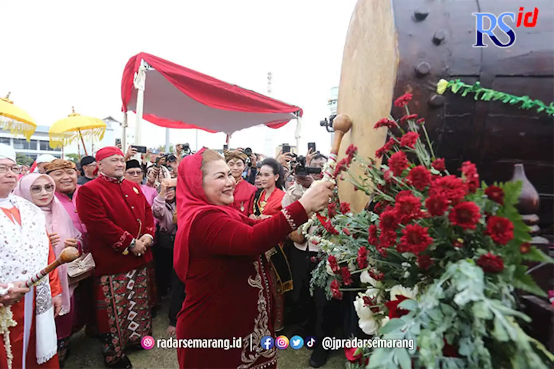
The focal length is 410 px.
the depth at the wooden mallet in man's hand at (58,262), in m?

2.041m

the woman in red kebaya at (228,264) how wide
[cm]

47.1cm

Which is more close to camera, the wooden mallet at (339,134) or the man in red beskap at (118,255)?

The wooden mallet

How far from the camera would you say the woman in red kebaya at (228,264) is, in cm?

201.6cm

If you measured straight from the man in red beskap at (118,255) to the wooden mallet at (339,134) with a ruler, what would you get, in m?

2.127m

